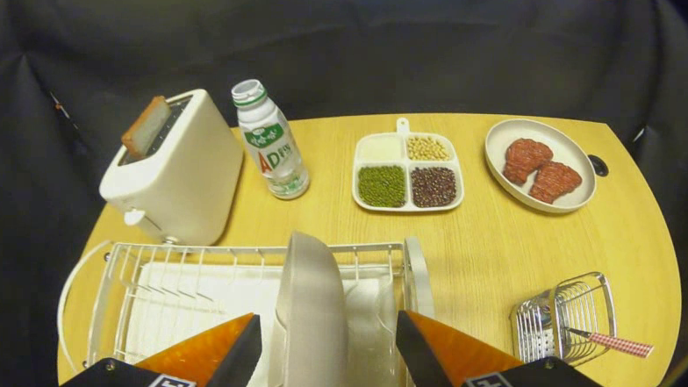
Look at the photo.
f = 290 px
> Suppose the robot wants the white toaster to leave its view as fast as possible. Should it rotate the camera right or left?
right
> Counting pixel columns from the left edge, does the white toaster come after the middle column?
no
